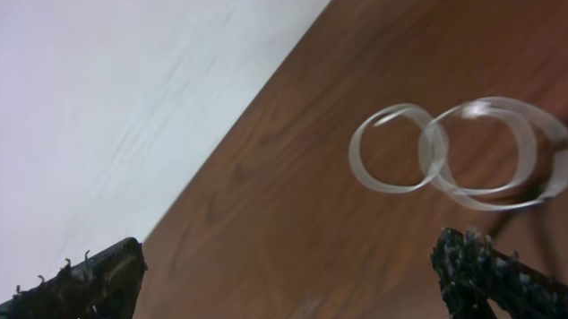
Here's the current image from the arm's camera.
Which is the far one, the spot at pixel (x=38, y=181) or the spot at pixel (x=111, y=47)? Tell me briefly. The more distant is the spot at pixel (x=38, y=181).
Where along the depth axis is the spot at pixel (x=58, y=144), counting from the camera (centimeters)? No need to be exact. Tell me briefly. I'd say 37 centimeters.
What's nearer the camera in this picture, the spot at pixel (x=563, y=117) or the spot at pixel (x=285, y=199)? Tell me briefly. The spot at pixel (x=563, y=117) is nearer.
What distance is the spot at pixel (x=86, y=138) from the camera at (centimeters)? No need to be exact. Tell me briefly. The spot at pixel (x=86, y=138) sits about 38 centimeters away.
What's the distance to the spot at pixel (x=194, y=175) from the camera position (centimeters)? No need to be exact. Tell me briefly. Somewhere near 56 centimeters.
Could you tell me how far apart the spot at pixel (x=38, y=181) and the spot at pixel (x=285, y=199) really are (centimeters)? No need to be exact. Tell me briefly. Around 34 centimeters, point to point.
